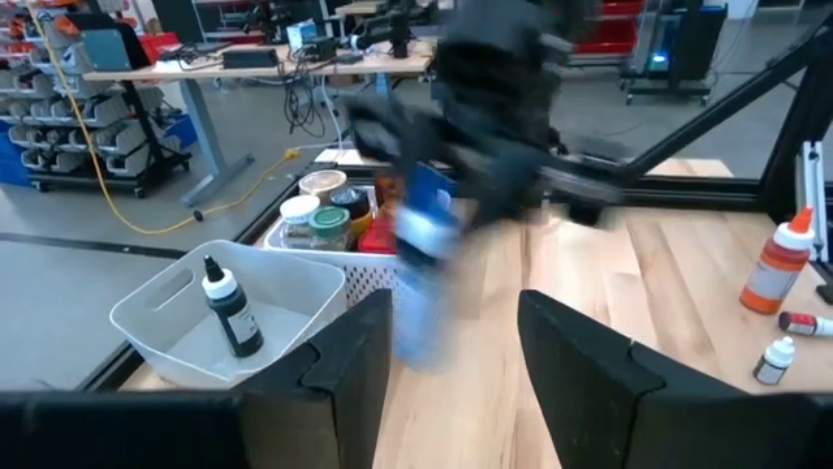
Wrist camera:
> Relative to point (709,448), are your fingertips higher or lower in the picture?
Higher
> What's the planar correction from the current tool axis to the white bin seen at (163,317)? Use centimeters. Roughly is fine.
28cm to the left and 17cm down
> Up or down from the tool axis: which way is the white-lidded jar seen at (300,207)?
Down
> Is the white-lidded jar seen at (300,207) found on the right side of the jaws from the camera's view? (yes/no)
No
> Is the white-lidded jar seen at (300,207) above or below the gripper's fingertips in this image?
Above
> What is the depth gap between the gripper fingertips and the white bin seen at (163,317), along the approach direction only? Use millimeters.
281mm
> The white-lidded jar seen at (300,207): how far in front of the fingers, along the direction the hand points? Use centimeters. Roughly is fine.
36cm
